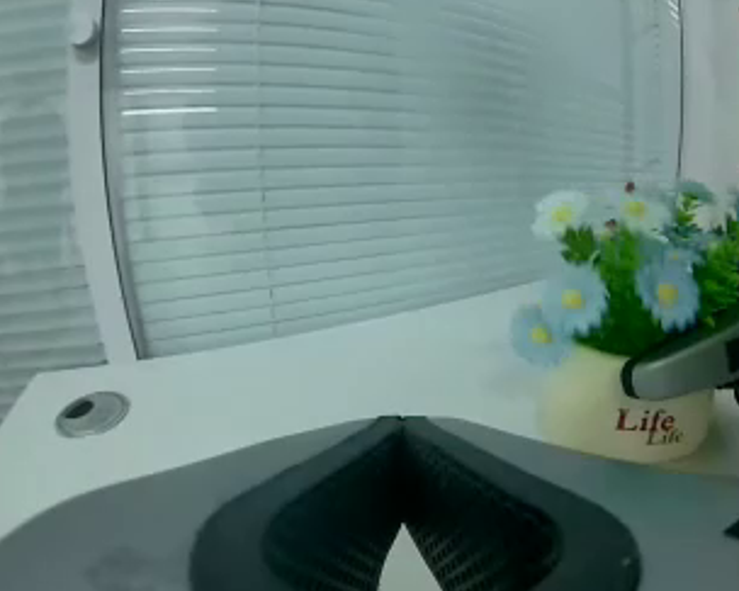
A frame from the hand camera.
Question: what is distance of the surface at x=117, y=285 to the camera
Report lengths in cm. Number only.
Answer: 32.9

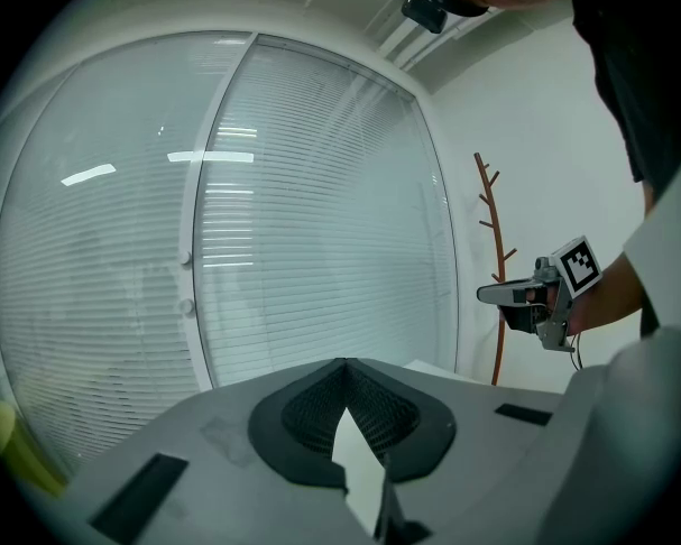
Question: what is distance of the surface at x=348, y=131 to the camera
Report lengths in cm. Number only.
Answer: 45.9

